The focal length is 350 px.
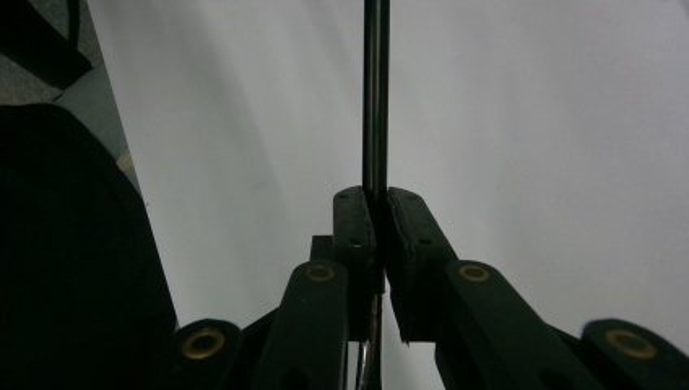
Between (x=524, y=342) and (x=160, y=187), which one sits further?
(x=160, y=187)

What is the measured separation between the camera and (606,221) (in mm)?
187

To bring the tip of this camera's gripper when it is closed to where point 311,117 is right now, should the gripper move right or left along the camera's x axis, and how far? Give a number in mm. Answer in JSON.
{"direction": "left", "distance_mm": 28}

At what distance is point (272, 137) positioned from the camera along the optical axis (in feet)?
0.691

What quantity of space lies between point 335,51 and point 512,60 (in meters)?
0.103

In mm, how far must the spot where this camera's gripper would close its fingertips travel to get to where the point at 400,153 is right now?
98

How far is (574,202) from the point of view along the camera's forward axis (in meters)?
0.190

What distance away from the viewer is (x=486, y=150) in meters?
0.198

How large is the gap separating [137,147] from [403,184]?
0.165 m

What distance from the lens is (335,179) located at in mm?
204

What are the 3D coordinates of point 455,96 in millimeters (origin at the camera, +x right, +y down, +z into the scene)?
(64, -56, 203)

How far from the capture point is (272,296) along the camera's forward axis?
7.85 inches

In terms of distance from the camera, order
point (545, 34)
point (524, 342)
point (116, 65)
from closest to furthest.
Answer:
point (524, 342) → point (545, 34) → point (116, 65)

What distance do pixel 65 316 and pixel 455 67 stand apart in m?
0.289

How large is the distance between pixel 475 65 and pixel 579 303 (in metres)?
0.141

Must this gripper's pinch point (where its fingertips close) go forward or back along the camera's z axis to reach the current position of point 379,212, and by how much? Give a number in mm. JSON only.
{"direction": "back", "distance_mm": 22}

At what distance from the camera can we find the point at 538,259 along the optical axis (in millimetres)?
188

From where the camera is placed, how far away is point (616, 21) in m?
0.199

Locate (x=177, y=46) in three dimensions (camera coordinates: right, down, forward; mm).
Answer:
(-105, -94, 223)

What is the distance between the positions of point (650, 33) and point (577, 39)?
0.038 meters

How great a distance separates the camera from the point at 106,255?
249 mm

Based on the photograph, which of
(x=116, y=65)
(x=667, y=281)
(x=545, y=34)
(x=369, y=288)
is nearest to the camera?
(x=369, y=288)

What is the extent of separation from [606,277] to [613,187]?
0.048m

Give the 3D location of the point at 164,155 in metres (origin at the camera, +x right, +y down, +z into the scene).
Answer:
(-0.109, -0.024, 0.216)

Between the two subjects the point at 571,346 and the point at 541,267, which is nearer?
the point at 571,346

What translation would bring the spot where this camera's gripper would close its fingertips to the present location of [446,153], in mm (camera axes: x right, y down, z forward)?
(49, -30, 87)

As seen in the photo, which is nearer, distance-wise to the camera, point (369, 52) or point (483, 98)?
point (369, 52)
